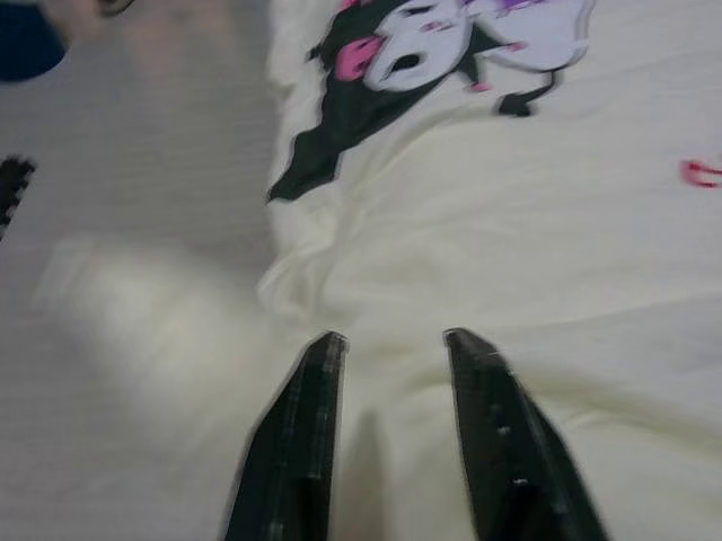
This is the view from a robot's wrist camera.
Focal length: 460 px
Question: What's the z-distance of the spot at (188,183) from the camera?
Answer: 98.9 cm

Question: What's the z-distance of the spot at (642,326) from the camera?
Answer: 15.8 cm

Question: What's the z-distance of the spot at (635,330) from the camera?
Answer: 15.8 cm

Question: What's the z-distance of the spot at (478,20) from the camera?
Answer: 28.6 cm

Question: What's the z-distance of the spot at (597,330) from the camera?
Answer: 16.2 cm

